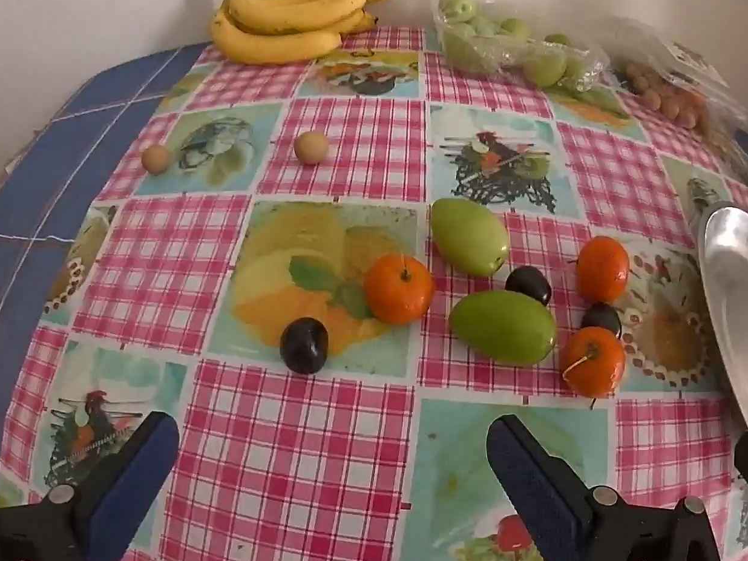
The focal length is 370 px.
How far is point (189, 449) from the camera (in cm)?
18.5
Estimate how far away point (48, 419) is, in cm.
20.0
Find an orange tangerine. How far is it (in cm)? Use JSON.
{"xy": [397, 288], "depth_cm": 18.4}
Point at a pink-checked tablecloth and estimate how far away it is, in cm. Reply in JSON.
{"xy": [299, 461], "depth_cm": 17.7}
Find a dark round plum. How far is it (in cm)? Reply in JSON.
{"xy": [304, 344], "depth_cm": 18.2}
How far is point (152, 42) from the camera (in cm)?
44.0
